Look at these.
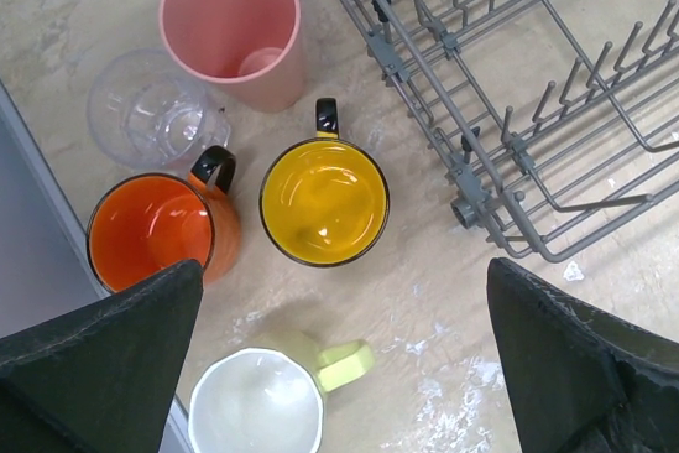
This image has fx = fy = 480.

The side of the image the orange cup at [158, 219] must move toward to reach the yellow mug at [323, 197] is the right.
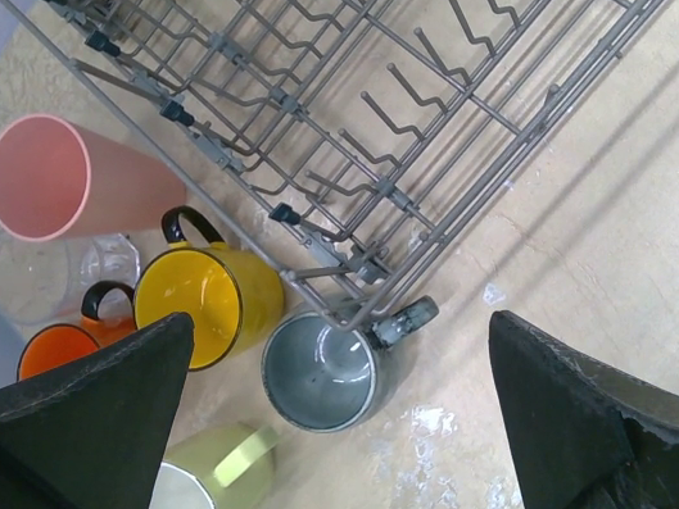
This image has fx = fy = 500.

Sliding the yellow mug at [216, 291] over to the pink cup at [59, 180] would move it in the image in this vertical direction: up.
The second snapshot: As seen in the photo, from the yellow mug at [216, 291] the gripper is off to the right.
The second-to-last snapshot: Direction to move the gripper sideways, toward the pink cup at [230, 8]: left.
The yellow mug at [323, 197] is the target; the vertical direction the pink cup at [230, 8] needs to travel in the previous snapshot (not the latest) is down.
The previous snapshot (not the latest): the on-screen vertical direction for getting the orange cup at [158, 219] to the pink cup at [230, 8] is up
